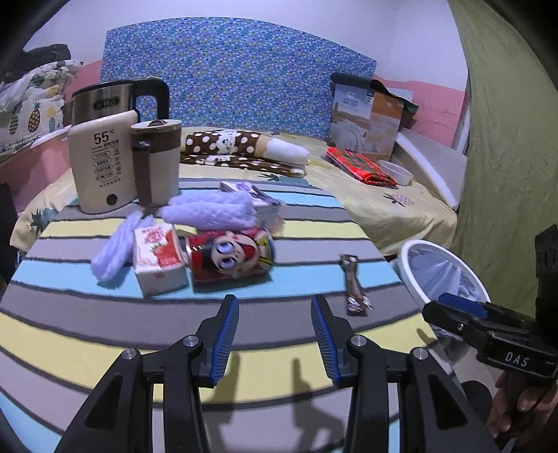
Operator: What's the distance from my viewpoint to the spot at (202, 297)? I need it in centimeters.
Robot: 20.1 centimeters or so.
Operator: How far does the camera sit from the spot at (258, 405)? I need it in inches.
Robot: Around 5.1 inches.
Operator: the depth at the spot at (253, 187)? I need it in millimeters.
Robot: Roughly 284 millimeters.
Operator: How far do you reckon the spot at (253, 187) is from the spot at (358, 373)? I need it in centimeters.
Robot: They're about 26.1 centimeters apart.
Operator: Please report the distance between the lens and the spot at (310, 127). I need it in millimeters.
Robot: The depth is 1377 millimeters.
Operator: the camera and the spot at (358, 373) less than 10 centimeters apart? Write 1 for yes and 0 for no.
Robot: 1
